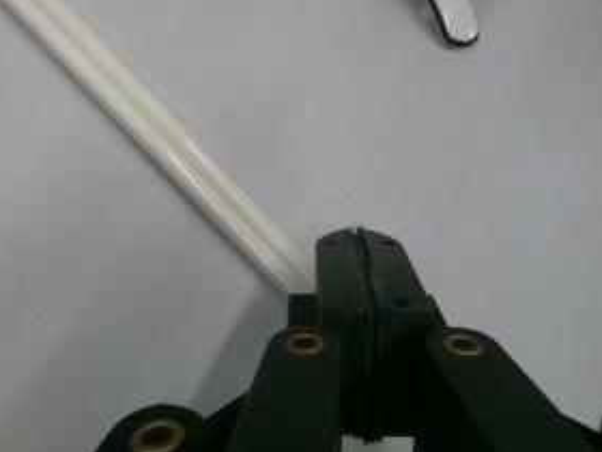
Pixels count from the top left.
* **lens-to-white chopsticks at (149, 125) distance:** 5.5 inches.
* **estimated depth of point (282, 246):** 4.9 inches.
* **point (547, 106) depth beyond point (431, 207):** 1.1 inches.
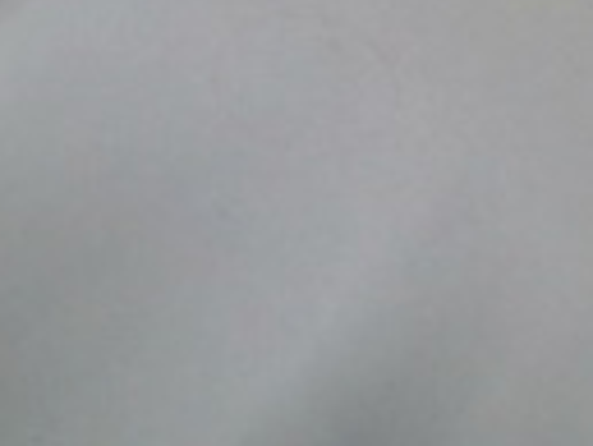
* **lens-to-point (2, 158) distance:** 7.3 inches.
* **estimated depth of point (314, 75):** 8.3 inches.
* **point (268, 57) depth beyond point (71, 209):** 1.2 inches.
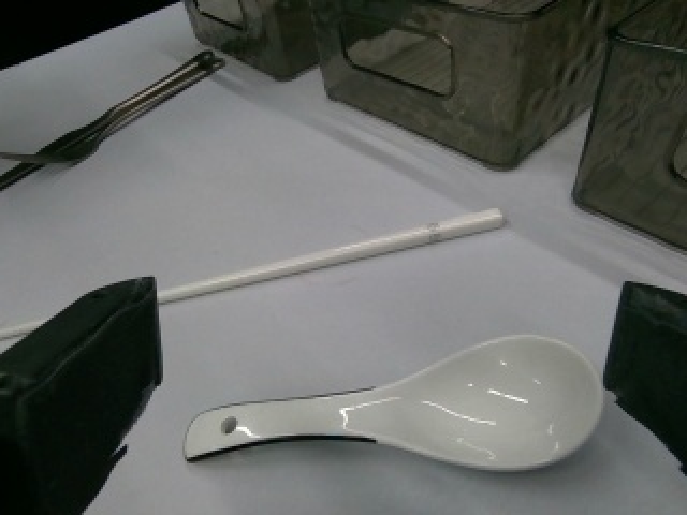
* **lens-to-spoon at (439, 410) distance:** 6.0 inches.
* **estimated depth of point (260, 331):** 7.6 inches.
